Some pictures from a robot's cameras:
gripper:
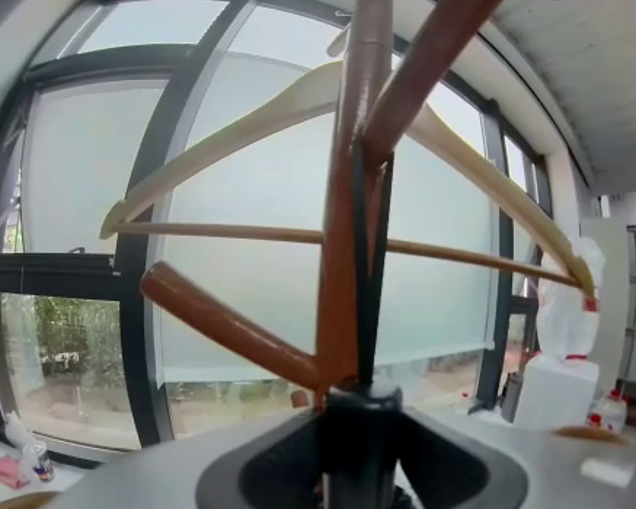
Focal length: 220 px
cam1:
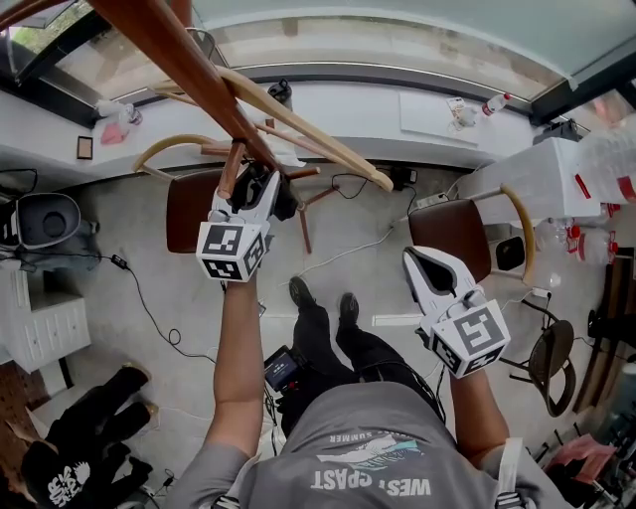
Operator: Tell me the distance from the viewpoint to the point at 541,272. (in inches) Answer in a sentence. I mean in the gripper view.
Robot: Measured from the camera, the point at 541,272 is 4.8 in away.
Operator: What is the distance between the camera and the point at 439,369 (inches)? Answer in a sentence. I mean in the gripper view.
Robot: The camera is separated from the point at 439,369 by 37.9 in.
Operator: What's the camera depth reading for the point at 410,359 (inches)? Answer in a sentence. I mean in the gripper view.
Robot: The image puts the point at 410,359 at a depth of 33.9 in.
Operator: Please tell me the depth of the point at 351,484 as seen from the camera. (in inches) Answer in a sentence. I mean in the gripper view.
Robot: From where the picture was taken, the point at 351,484 is about 2.7 in away.
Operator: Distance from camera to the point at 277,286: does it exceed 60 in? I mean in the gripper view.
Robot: no
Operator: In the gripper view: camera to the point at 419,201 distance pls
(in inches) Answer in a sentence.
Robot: The point at 419,201 has a depth from the camera of 38.0 in.
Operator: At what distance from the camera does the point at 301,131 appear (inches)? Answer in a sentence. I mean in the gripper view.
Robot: From where the picture was taken, the point at 301,131 is about 33.2 in away.
